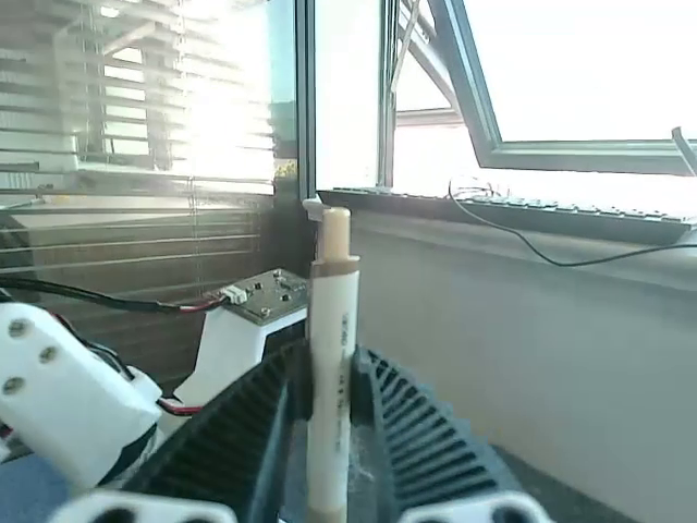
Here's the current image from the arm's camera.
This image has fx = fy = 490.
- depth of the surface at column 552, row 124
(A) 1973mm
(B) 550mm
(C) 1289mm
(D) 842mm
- D
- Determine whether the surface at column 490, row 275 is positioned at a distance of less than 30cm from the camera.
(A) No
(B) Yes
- A
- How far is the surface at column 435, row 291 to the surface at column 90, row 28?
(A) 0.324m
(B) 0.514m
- B
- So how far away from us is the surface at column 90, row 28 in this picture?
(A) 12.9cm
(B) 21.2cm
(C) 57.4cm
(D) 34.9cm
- C
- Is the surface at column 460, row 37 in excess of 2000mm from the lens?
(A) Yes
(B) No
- B
